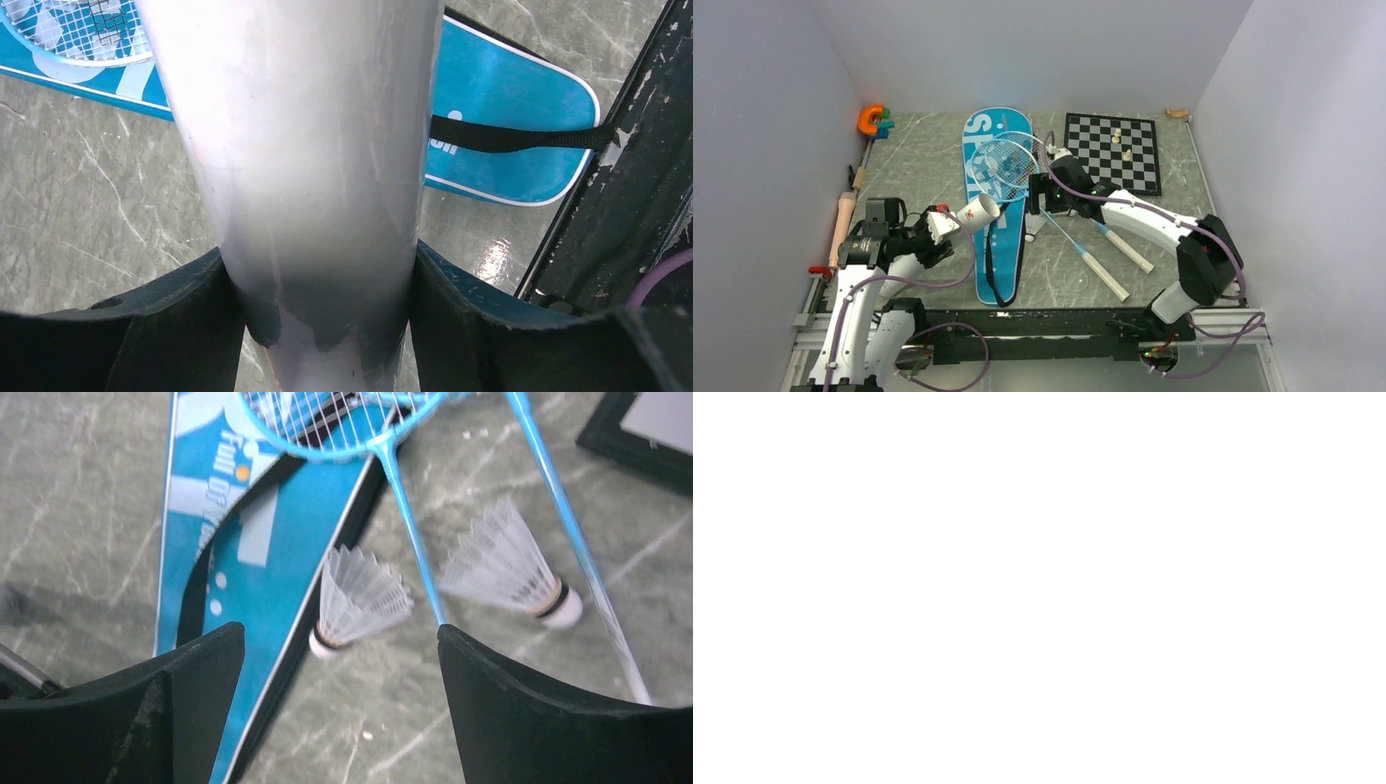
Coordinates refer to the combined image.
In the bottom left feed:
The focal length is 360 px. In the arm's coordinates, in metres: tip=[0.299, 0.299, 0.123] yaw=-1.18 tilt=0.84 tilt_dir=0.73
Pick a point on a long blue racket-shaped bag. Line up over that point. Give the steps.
Long blue racket-shaped bag: at (270, 555)
Spot straight below the gripper: (397, 600)
Offset right in the image ≈ -0.098 m
Offset up in the image ≈ 0.031 m
Image right, in the arm's axes = (cos(yaw), sin(yaw)) = (cos(-1.18), sin(-1.18)) = (0.381, -0.925)
Image up, in the arm's axes = (-sin(yaw), cos(yaw)) = (0.925, 0.381)
Move = offset right · image right + offset up · image up = -0.098 · (0.381, -0.925) + 0.031 · (0.925, 0.381) = (-0.009, 0.102) m
Target = tip + move = (0.299, 0.299) + (-0.009, 0.102) = (0.290, 0.401) m
Distance to move = √((-0.009)² + 0.102²) = 0.102 m
Lined up already (within 0.02 m)? 0.102 ≥ 0.02, so no
